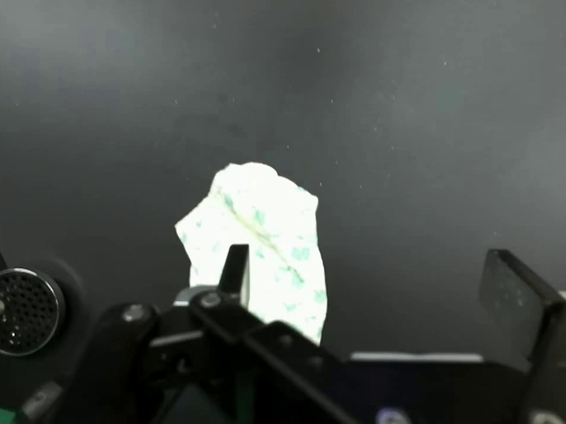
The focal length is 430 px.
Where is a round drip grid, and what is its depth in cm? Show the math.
Pixel: (18, 301)
Edges: (8, 354), (29, 270)
Apparent span = √((29 − 8)² + (354 − 270)²) = 87 px
Actual span ≈ 9.2 cm
Distance = focal length × actual span ÷ apparent span = 430 × 9.2 ÷ 87 = 45.5 cm
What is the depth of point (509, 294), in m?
0.142
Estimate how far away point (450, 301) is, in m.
0.492
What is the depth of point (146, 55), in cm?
49.0
